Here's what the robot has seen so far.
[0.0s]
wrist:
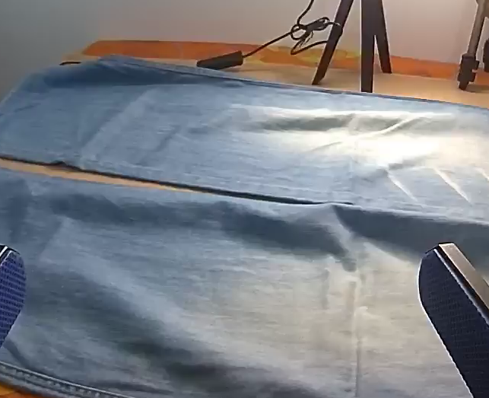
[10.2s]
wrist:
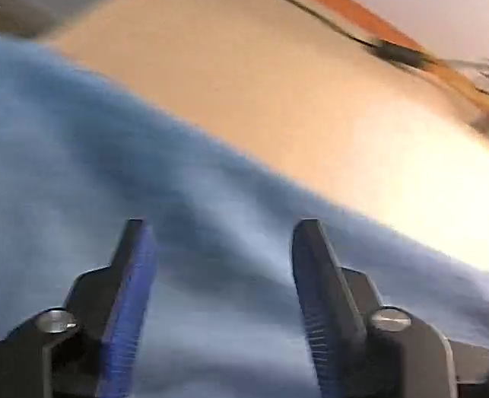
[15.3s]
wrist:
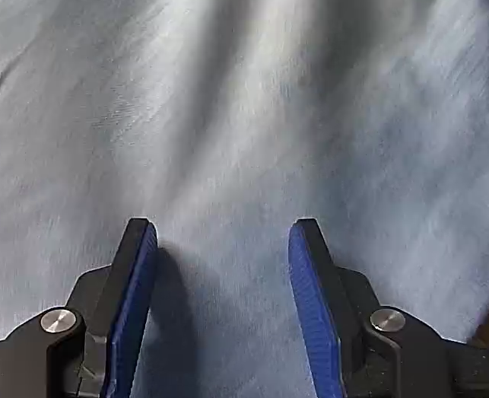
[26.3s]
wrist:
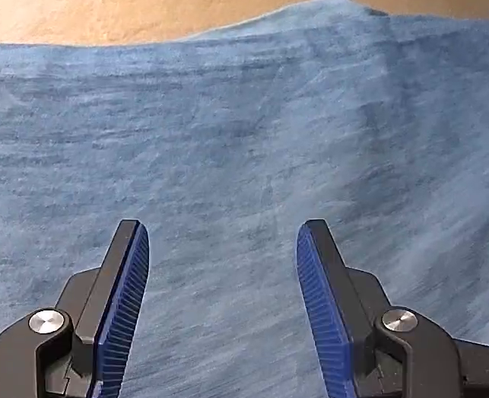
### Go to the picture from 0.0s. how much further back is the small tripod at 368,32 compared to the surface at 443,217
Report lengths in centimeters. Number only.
17.1

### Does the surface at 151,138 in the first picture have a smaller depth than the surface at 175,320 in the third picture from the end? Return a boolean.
false

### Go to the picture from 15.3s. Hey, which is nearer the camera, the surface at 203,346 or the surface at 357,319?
surface at 357,319

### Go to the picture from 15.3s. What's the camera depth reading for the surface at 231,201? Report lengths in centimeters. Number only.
12.6

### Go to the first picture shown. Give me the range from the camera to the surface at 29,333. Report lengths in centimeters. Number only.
29.4

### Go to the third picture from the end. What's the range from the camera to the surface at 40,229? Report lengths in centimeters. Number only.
20.3

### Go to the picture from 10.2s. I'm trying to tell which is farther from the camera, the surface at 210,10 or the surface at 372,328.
surface at 210,10

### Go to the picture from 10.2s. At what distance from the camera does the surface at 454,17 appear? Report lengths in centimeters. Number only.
54.8

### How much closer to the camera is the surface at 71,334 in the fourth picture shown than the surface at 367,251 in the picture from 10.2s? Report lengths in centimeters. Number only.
20.2

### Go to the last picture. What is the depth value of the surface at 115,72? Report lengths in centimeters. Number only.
19.7

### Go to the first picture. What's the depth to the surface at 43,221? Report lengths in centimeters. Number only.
37.8

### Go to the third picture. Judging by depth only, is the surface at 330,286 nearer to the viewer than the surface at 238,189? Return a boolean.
true

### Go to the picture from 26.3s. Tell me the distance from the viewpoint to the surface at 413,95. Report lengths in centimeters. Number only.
27.2

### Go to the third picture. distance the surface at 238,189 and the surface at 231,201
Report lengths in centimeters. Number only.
0.4

